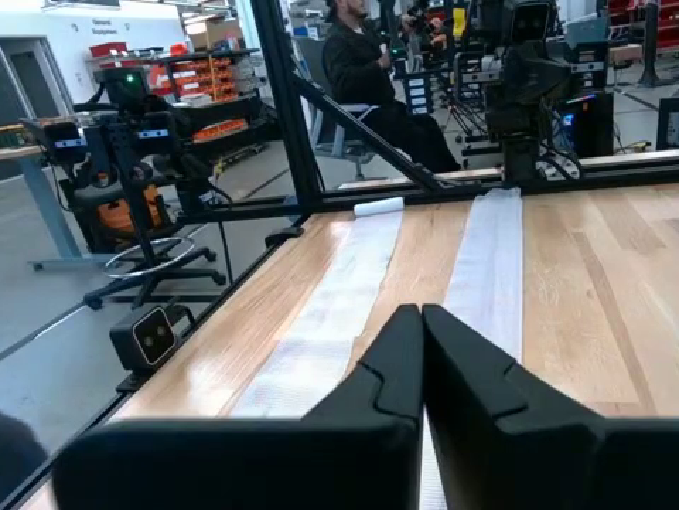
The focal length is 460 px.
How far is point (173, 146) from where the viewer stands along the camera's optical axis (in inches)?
33.19

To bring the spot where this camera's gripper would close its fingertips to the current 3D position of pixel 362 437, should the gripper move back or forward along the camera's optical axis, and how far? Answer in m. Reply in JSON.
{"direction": "back", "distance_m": 0.073}

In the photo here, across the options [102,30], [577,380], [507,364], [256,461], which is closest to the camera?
[256,461]

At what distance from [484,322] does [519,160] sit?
1.257 feet

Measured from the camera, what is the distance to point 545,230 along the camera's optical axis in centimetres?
54.4

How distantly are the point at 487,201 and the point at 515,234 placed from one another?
13.6 cm

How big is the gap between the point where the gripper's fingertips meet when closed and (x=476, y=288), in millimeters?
367

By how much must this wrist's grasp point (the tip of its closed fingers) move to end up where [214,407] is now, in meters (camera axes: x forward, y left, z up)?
(0.283, 0.123, -0.109)

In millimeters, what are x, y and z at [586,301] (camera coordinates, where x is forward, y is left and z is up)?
(394, -222, -42)

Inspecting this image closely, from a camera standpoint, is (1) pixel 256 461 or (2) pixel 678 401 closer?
(1) pixel 256 461

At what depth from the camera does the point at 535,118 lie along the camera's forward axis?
653mm

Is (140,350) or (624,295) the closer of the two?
(624,295)

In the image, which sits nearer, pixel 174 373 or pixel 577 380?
pixel 577 380

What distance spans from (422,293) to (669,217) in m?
0.32

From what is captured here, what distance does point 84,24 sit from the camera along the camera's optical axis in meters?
4.55

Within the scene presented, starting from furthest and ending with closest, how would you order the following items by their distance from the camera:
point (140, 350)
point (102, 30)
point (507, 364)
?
1. point (102, 30)
2. point (140, 350)
3. point (507, 364)

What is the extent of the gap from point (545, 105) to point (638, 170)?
0.569 ft

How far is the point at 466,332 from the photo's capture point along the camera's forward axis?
85mm

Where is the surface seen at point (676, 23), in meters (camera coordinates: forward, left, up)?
(3.938, -3.126, 2.144)

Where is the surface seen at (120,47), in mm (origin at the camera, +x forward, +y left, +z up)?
(4727, 2166, 2068)

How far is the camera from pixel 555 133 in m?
0.73

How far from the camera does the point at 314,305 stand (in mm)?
502

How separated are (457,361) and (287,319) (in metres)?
0.42

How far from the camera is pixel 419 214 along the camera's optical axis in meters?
0.69

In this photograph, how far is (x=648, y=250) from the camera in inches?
17.58

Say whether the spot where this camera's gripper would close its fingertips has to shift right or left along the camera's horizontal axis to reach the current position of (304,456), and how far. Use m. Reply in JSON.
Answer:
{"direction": "left", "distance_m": 0.022}

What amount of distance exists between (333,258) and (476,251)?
0.605ft
